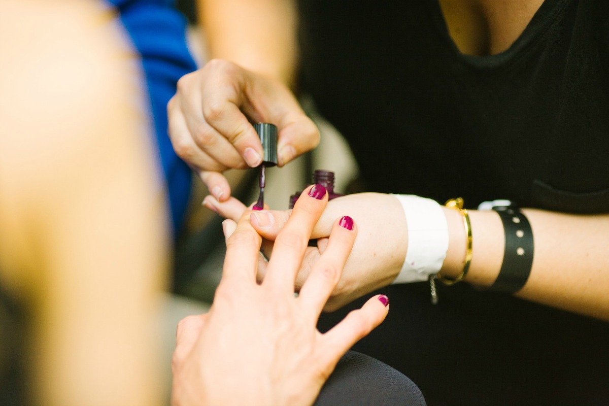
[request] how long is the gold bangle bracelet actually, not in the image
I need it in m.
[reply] 0.062 m
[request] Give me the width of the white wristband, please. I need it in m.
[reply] 0.027 m
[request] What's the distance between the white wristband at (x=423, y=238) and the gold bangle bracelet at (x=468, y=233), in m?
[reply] 0.036 m
